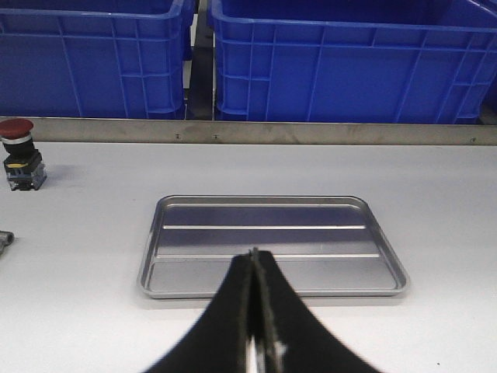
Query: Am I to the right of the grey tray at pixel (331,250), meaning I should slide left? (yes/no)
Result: no
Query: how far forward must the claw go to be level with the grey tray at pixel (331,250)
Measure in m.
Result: roughly 0.231 metres
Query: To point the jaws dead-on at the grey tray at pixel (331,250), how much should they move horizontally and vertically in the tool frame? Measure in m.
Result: right by 0.080 metres; down by 0.129 metres
